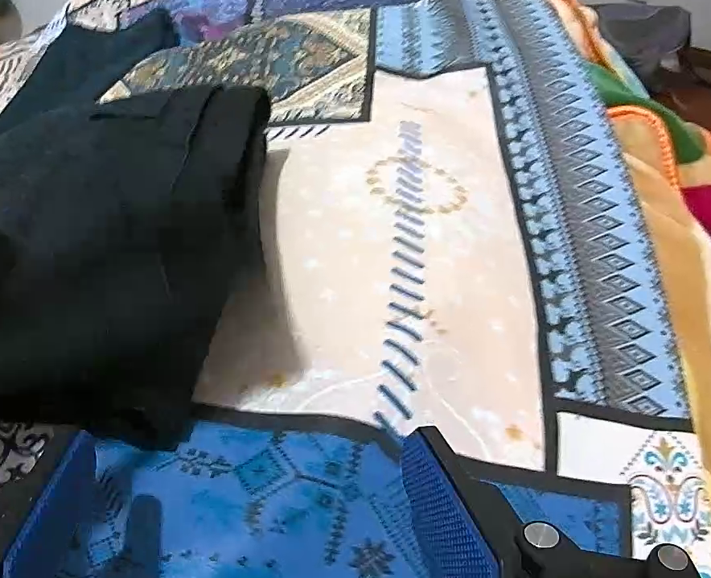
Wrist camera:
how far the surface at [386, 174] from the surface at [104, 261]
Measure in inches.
Approx. 6.4 inches.
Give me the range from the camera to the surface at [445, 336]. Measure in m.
Approx. 0.191 meters.
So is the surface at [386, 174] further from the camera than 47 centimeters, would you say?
No.
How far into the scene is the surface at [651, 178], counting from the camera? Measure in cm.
Approx. 29.7 centimeters.
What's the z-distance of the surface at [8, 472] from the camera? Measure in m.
Approx. 0.127 meters.
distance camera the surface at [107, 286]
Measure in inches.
Approx. 5.9 inches.
